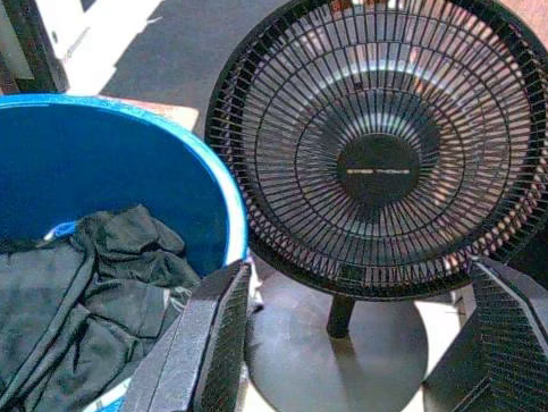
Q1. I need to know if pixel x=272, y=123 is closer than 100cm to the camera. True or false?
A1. True.

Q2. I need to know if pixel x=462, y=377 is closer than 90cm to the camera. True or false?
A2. True.

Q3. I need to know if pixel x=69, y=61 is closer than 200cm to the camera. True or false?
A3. True.

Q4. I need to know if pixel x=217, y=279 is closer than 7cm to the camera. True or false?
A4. False.

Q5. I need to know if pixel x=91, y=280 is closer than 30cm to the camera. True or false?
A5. False.

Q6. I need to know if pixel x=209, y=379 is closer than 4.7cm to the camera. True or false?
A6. False.

